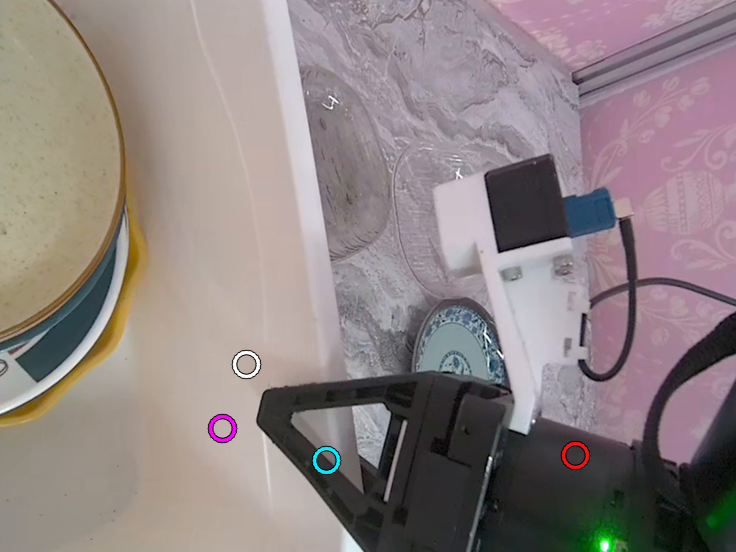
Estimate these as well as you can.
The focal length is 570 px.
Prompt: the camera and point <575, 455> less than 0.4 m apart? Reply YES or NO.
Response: YES

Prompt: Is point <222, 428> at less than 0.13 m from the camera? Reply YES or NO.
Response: NO

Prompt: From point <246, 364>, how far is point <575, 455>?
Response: approx. 0.153 m

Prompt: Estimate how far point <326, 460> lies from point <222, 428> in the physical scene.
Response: approx. 0.098 m

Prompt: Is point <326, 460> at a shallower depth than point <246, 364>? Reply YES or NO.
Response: YES

